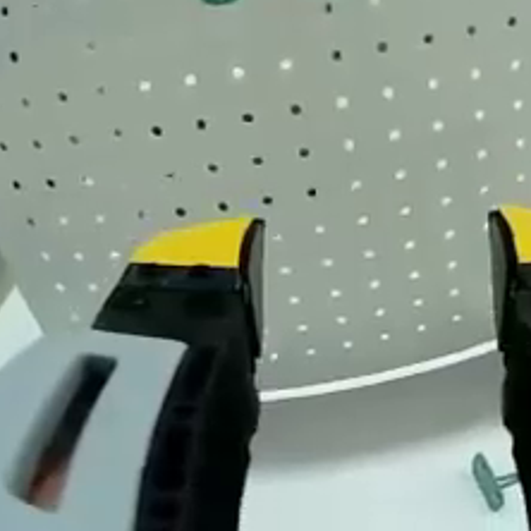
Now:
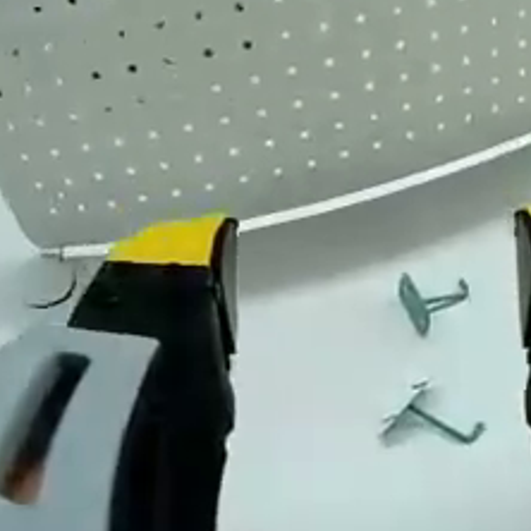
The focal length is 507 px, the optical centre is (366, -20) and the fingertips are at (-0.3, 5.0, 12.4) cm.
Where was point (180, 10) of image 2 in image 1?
[238, 154]
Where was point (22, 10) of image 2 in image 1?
[60, 141]
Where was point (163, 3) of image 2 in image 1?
[219, 145]
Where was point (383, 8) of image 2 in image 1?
[466, 152]
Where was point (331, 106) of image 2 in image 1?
[405, 256]
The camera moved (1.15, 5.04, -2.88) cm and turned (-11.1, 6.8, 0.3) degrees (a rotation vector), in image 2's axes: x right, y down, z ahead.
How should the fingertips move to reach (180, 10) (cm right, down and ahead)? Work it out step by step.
Match in image 1: (238, 154)
Lens distortion: too large to triangulate
Estimated depth ≈ 29.7 cm
Right of the camera ≈ -11.5 cm
Down from the camera ≈ 1.8 cm
From the fingertips = (right, down, depth) - fingertips = (-11.5, 1.8, 29.7) - (-0.3, 5.0, 12.4) = (-11.2, -3.2, 17.3) cm
Would the fingertips close on that exact spot? no
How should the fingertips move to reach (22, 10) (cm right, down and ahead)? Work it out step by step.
Match in image 1: (60, 141)
Lens distortion: too large to triangulate
Estimated depth ≈ 26.3 cm
Right of the camera ≈ -21.5 cm
Down from the camera ≈ 1.9 cm
From the fingertips = (right, down, depth) - fingertips = (-21.5, 1.9, 26.3) - (-0.3, 5.0, 12.4) = (-21.2, -3.1, 13.9) cm
Would the fingertips close on that exact spot? no
